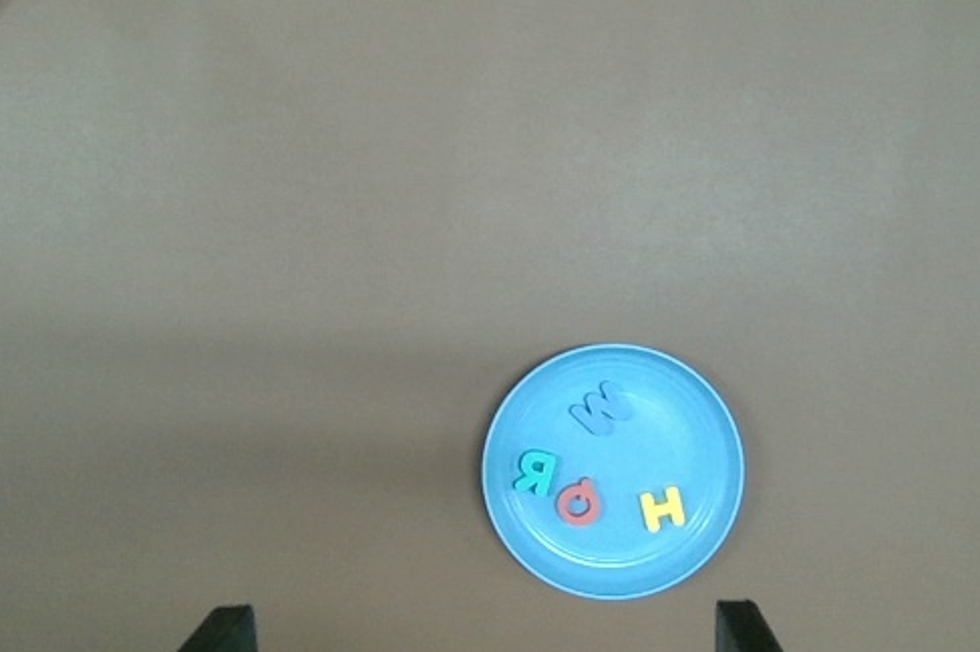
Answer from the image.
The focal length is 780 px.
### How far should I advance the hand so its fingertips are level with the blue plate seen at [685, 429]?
0.426 m.

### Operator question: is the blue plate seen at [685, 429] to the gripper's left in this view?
No.

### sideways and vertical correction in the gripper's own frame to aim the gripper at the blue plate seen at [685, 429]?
Right: 0.126 m, down: 0.067 m.

